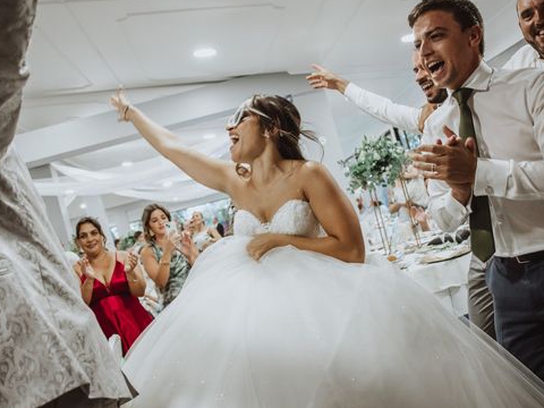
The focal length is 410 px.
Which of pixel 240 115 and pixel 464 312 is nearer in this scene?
pixel 240 115

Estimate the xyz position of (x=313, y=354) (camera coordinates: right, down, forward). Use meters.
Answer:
(0.11, 0.42, 1.16)

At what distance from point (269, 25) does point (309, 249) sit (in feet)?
13.7

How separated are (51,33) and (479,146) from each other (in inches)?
170

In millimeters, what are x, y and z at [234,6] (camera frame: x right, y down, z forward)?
(-413, -2142, 4499)

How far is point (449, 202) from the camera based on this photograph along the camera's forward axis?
5.43 ft

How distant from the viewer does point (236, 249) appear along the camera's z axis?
69.2 inches

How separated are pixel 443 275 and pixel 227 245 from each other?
7.32 ft

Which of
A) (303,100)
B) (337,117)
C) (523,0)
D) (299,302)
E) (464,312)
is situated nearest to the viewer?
(299,302)

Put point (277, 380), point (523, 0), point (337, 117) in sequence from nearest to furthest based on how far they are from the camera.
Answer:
point (277, 380) < point (523, 0) < point (337, 117)

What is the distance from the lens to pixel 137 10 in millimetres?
4174

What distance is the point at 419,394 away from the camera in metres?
1.12

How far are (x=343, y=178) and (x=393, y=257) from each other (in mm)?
3155

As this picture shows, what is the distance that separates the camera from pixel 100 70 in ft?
17.2

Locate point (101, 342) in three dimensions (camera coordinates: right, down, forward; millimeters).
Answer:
(-409, 333, 982)

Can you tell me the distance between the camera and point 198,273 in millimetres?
1713

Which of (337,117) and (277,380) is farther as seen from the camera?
(337,117)

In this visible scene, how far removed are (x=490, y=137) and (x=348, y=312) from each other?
2.66 ft

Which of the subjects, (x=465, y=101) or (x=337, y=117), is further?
(x=337, y=117)

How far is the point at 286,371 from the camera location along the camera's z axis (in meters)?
1.13

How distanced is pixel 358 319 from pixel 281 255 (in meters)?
0.45

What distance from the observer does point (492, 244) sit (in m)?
1.46

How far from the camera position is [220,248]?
1836mm
